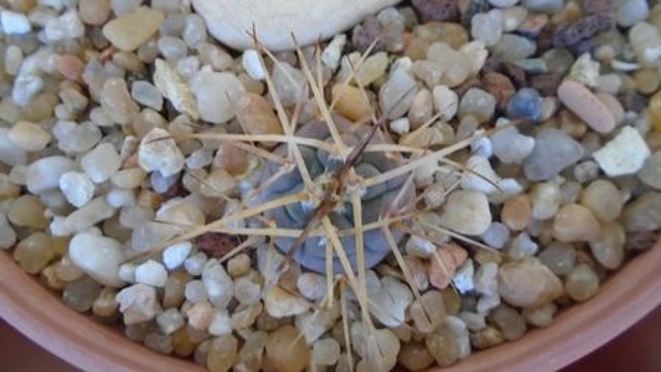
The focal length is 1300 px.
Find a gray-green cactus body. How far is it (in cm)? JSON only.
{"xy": [344, 208], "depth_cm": 20.6}
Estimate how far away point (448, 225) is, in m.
0.23
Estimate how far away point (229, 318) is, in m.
0.23
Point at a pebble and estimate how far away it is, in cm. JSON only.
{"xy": [528, 283], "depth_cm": 22.4}
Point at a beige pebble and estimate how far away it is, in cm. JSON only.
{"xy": [132, 28], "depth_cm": 24.0}
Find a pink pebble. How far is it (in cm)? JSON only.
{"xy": [586, 106], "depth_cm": 22.7}
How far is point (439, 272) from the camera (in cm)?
22.4
